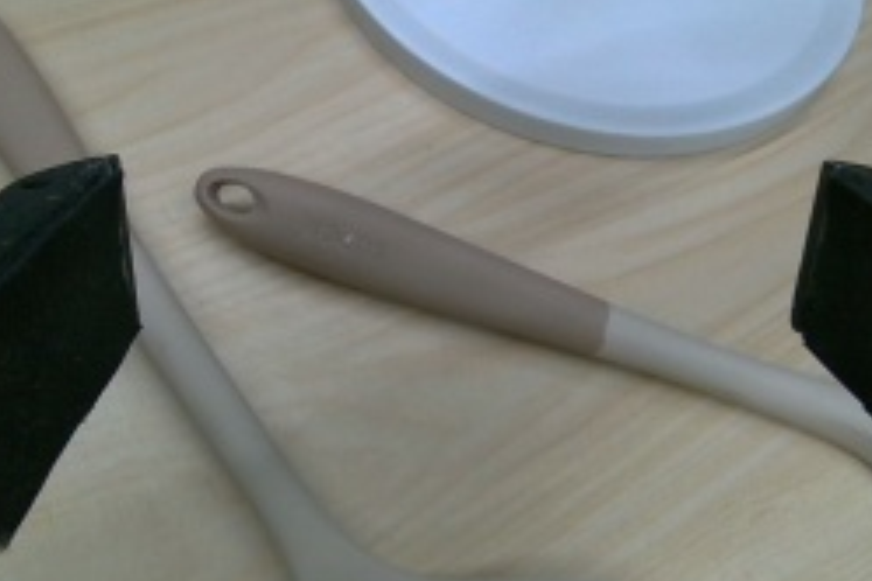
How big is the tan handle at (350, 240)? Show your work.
Actual span ~ 11.6 cm
Opposite edges: (199, 190), (604, 325)
Apparent span = sqrt((604 - 199)**2 + (325 - 190)**2) = 427 px
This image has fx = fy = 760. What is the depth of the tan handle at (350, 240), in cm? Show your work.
Depth = focal length * actual span / apparent span = 760 * 11.6 / 427 = 20.6 cm
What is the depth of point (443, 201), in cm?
23.3
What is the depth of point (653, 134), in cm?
24.2
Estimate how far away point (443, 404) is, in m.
0.201
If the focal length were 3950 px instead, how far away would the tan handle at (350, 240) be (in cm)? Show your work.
Depth = focal length * actual span / apparent span = 3950 * 11.6 / 427 = 107.3 cm
